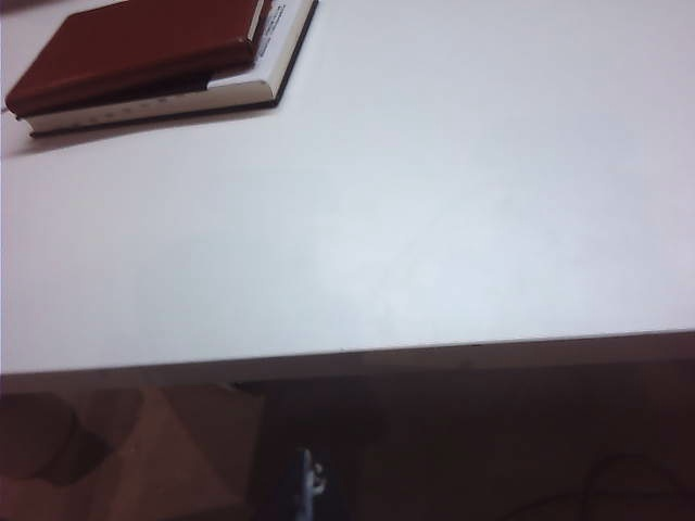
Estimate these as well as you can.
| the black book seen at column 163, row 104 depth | 40.2 centimeters |
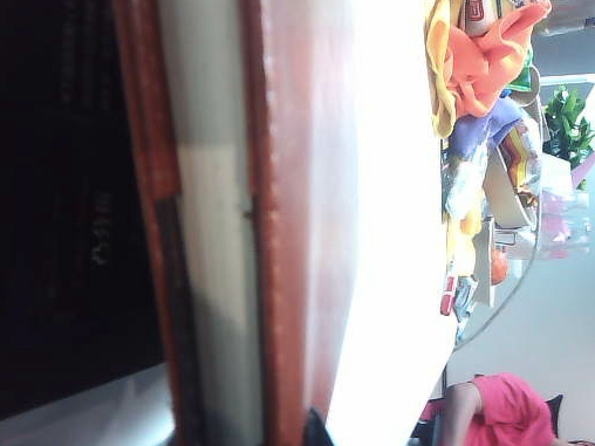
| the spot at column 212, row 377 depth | 7.5 centimeters |
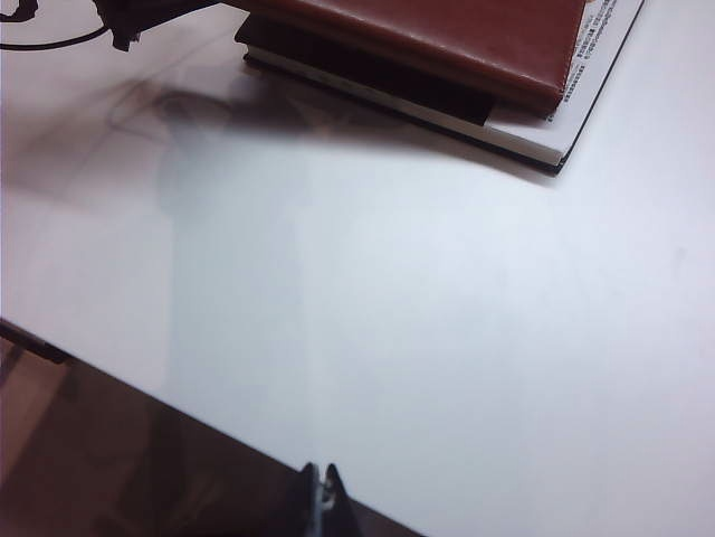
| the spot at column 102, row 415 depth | 110.5 centimeters |
